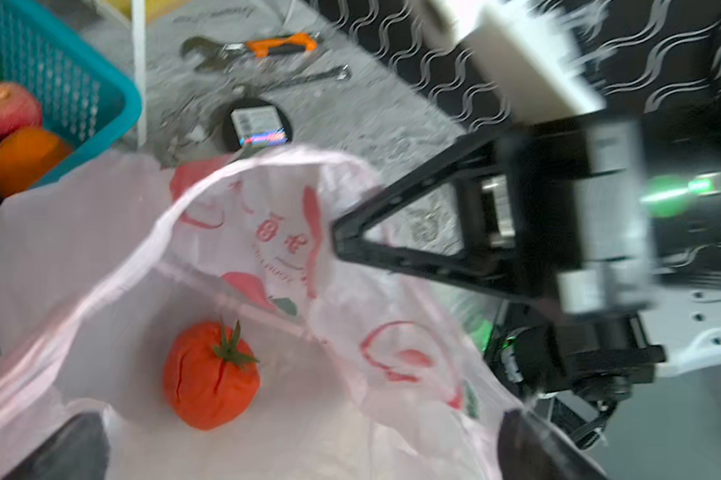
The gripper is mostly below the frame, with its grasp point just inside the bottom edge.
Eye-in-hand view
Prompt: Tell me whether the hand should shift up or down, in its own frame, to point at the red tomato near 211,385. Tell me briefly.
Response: Go down.

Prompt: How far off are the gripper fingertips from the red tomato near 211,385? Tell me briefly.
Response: The fingertips are 21.4 cm from the red tomato near 211,385.

